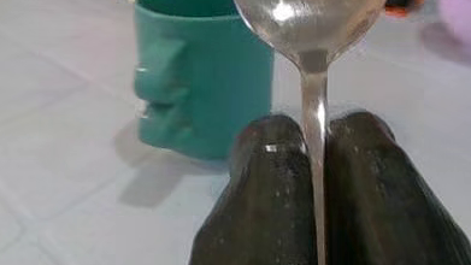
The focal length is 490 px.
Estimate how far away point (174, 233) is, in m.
0.24
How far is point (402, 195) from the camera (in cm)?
6.6
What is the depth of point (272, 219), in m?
0.06
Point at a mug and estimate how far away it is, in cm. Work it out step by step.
Location: (204, 71)
Edges: (136, 68), (272, 68)
Size in pixels = 272 - 136 = 136 px
Physical size ≈ 7.3 cm
Depth = focal length · physical size / size in pixels = 490 · 7.3 / 136 = 26.3 cm
